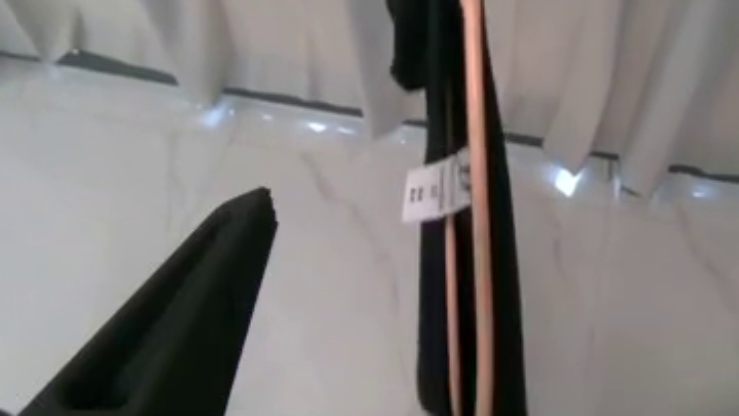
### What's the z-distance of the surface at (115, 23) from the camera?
About 145.8 cm

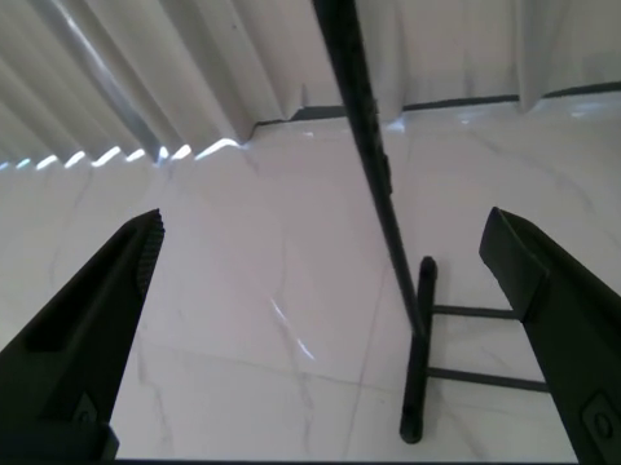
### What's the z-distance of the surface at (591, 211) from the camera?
About 96.5 cm

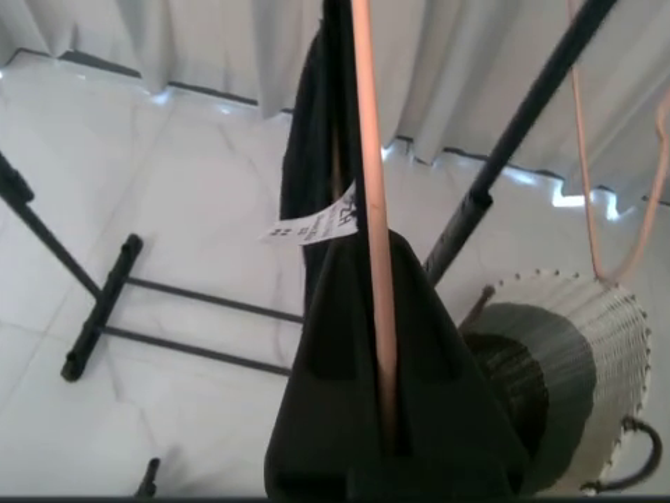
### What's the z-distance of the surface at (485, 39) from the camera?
About 110.4 cm

